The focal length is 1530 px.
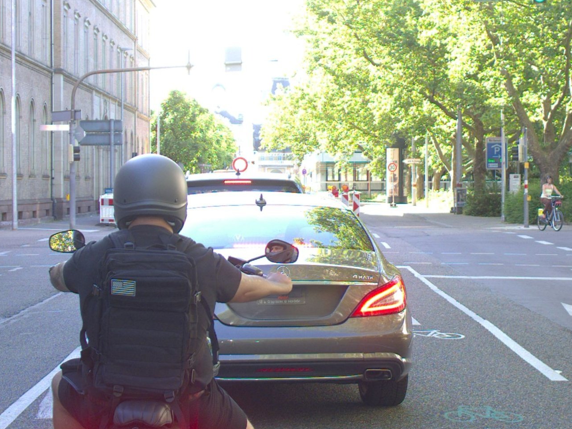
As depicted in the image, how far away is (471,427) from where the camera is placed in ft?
31.5

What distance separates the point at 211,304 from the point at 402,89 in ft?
232

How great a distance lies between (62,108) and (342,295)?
170 ft

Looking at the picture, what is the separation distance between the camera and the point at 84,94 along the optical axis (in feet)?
209

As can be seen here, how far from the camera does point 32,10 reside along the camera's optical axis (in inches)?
2120

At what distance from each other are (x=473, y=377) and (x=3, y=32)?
38371 mm

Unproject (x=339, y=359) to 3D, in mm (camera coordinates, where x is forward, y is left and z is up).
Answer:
(9084, -318, -854)

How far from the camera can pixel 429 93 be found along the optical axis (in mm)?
73364

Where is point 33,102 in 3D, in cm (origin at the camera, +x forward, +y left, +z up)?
(5376, 889, 392)

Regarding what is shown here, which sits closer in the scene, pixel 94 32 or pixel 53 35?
pixel 53 35

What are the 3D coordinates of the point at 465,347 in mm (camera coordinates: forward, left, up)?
(14174, -1661, -1221)

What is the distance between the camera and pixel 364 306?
9.22 metres

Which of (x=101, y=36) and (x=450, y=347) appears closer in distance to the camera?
(x=450, y=347)

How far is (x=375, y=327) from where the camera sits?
30.3 feet

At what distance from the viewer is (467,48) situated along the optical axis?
57443 mm

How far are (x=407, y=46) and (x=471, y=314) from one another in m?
53.8

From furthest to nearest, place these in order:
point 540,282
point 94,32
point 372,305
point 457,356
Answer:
1. point 94,32
2. point 540,282
3. point 457,356
4. point 372,305

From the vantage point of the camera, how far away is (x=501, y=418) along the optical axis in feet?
32.5

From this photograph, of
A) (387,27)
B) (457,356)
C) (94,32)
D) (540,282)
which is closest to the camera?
(457,356)

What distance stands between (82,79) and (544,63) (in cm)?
1888

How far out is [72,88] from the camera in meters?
60.7

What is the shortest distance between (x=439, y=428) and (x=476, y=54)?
4950 centimetres

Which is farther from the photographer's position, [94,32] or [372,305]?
[94,32]
